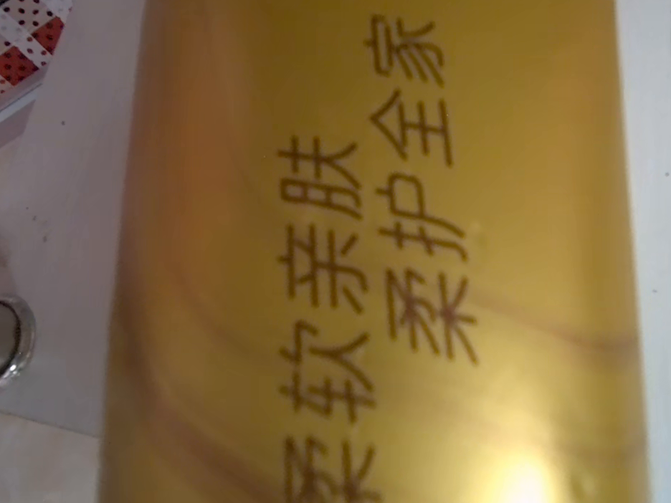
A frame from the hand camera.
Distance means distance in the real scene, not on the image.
Query: Let me check the distance from the point at column 5, row 387 to the point at column 662, row 474. A rough figure will do.
Result: 8 inches.
Query: Is the point at column 305, row 126 nearer to the camera than the point at column 36, row 490, or the other way round?
Result: The point at column 305, row 126.
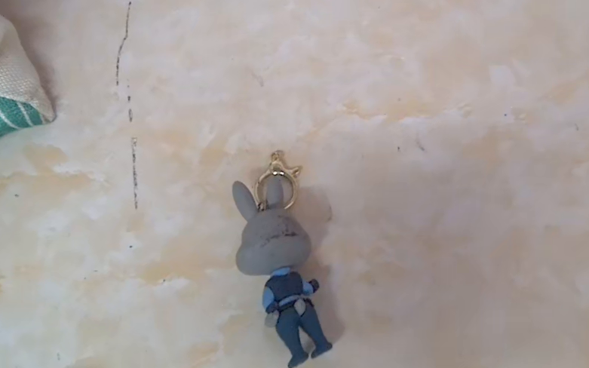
Query: Let me check the distance from the point at column 308, row 149 to the point at column 353, row 144. A rough figure will do.
Result: 1 inch.
Query: Is the point at column 67, row 236 nearer to the camera than the point at column 61, row 62, or the other way round?
Result: The point at column 67, row 236.
